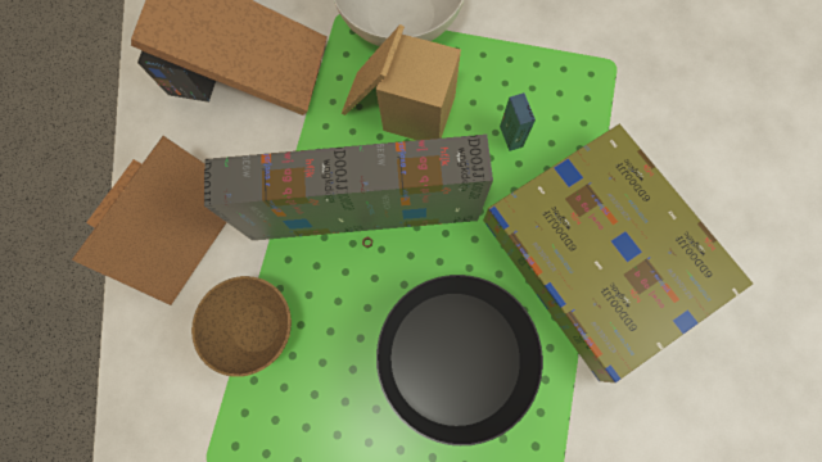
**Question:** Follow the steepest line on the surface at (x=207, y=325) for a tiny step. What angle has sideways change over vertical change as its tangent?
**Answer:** 23 deg

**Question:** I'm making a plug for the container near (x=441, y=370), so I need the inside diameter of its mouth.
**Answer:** 13 cm

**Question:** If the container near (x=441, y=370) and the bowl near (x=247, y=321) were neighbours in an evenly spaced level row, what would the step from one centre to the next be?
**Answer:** 19 cm

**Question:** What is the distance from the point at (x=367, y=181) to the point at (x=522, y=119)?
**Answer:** 16 cm

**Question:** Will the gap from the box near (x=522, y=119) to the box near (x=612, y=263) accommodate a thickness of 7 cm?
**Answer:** no

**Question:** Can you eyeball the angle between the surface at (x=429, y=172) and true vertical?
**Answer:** 90 deg

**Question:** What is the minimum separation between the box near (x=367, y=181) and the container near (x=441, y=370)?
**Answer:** 6 cm

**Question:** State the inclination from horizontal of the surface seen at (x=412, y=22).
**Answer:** 0 deg

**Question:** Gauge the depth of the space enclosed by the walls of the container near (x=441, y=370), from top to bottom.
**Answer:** 5 cm

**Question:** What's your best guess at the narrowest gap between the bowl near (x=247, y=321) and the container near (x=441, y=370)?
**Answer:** 8 cm

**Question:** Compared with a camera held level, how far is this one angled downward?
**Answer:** 75 deg

